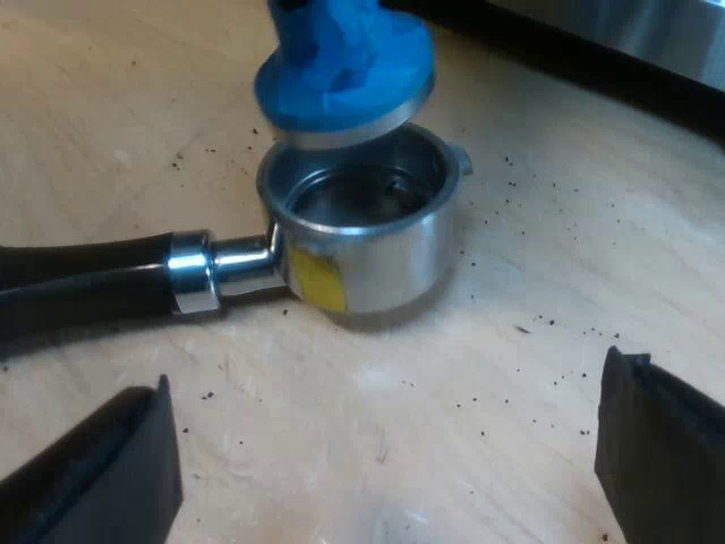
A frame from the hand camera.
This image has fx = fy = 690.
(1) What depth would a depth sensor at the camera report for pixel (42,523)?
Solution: Roughly 6.7 centimeters.
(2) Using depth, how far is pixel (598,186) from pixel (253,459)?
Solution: Roughly 15.4 centimeters.
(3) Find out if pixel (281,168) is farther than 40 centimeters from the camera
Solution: No.
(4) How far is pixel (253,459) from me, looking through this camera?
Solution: Roughly 20.1 centimeters.
